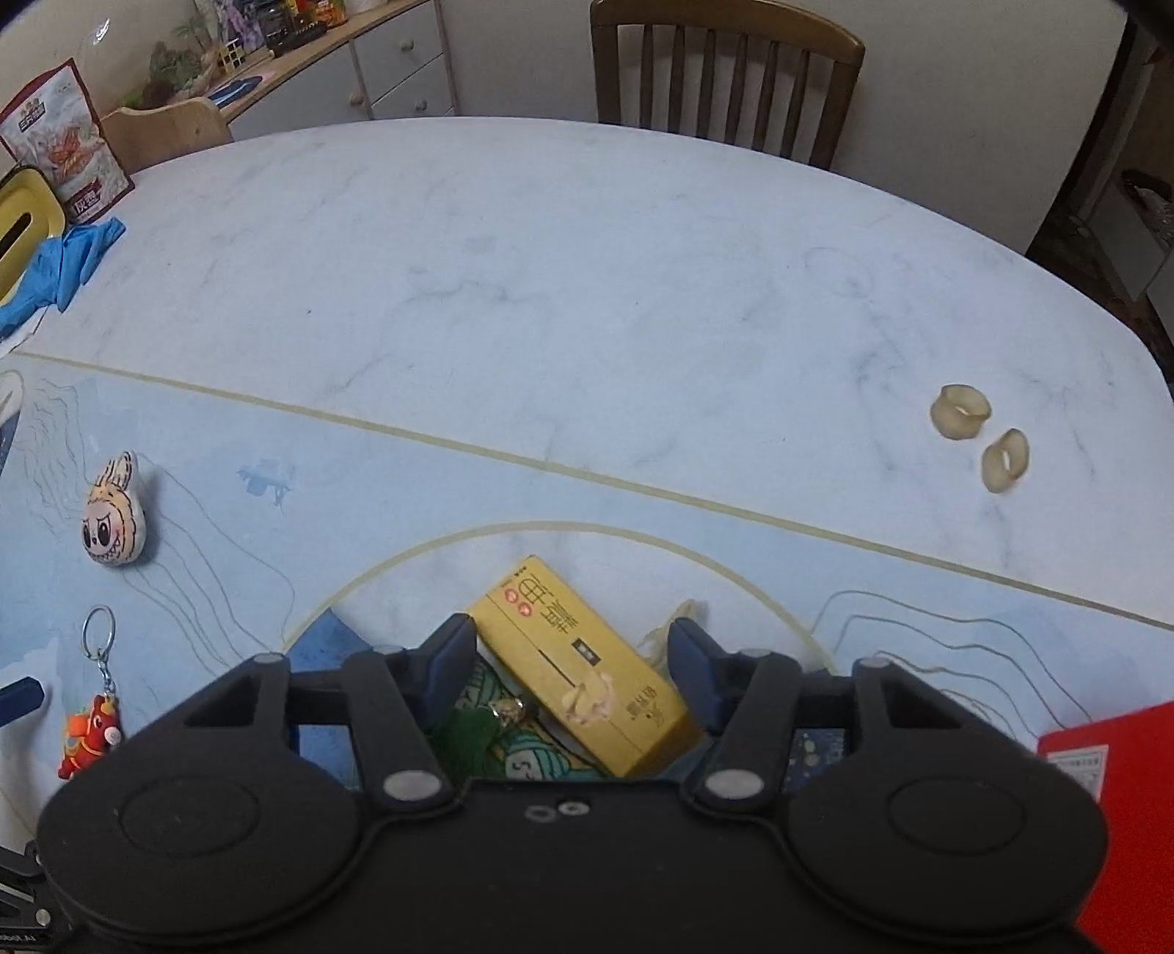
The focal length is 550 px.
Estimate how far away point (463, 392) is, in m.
0.242
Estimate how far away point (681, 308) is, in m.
0.260
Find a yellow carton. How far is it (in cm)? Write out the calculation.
Pixel: (544, 634)
Opposite edges: (549, 709), (620, 638)
Size in the image = √((620 − 549)² + (709 − 638)²) = 100 px
Real size ≈ 3.0 cm
Depth = focal length × real size / size in the image = 550 × 3.0 / 100 = 16.5 cm
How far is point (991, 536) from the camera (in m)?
0.199
